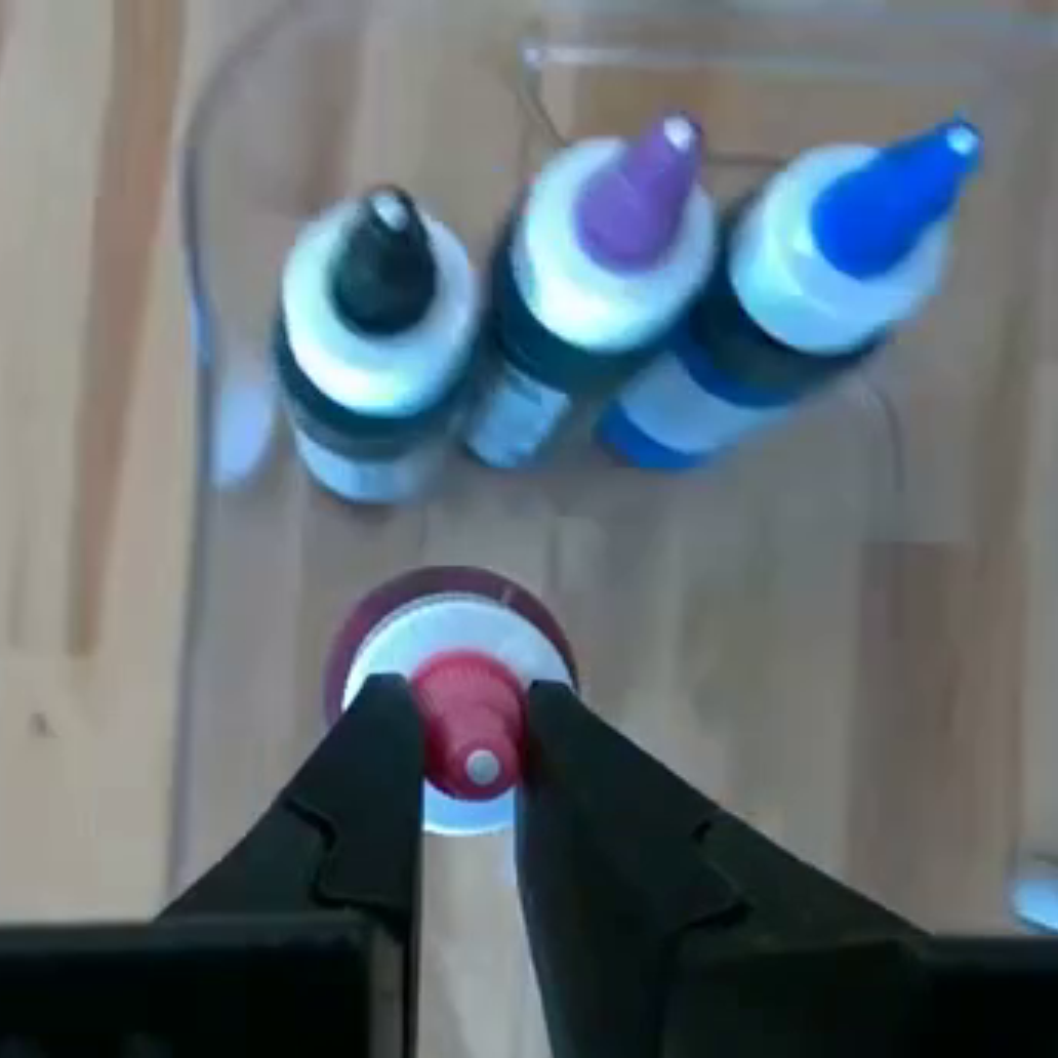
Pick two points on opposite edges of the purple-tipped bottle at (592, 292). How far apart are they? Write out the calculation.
Physical span: about 2.9 cm
Endpoints: (505, 233), (663, 341)
Span in pixels = sqrt((663 - 505)^2 + (341 - 233)^2) = 191 px
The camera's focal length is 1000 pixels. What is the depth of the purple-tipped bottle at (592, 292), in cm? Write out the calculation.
Depth = focal length * physical span / span in pixels = 1000 * 2.9 / 191 = 15.2 cm
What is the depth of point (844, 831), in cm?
23.2
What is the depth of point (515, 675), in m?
0.109
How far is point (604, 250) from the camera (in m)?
0.140
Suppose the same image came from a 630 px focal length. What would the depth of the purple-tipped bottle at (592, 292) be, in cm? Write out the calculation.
Depth = focal length * physical span / span in pixels = 630 * 2.9 / 191 = 9.6 cm
